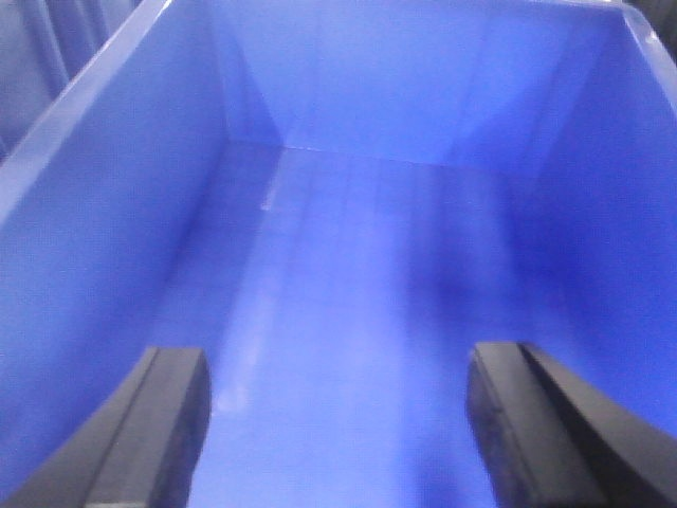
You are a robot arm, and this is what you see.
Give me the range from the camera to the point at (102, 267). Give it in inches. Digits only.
12

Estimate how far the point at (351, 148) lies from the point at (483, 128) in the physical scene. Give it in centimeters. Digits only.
13

